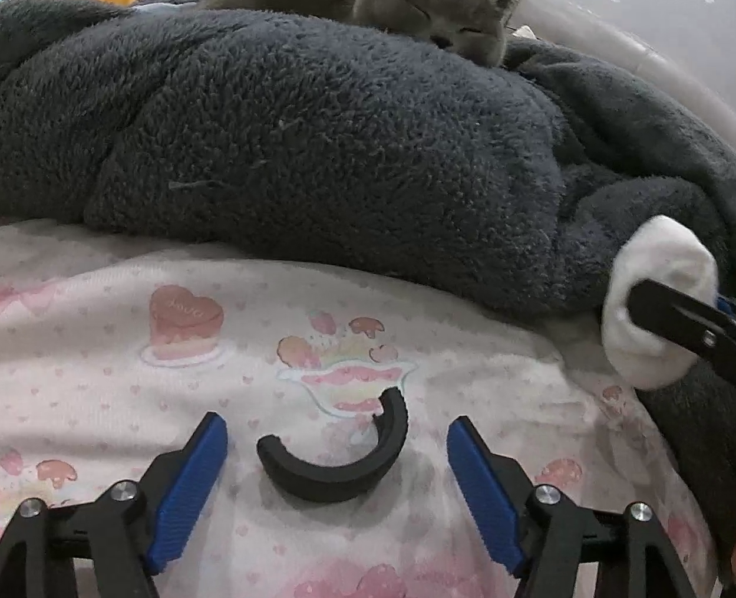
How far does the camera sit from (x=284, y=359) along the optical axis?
125 mm

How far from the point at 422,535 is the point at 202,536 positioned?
6.3 cm

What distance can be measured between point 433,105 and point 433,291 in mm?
85

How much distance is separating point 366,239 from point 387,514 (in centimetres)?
10.8

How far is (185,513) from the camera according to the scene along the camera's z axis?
2.63 inches

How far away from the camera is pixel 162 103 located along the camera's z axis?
117 mm

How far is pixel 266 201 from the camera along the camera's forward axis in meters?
0.14

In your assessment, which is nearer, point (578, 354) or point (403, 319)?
point (403, 319)

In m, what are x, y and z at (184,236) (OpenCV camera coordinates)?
(-0.080, -0.029, 0.145)

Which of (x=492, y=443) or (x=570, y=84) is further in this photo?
(x=570, y=84)

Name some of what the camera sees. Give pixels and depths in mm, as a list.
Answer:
- thick dark grey fleece blanket [279, 129]: 126 mm
- pink patterned bedsheet [43, 359]: 85 mm

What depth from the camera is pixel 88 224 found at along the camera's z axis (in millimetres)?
141

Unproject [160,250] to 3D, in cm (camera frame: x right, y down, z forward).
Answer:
(-8.9, -2.3, 13.8)

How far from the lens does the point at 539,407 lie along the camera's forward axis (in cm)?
14.0

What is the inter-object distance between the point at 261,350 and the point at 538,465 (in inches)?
4.51

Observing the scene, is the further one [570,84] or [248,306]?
[570,84]

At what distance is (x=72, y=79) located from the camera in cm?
9.9

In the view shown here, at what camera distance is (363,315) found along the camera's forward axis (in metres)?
0.15
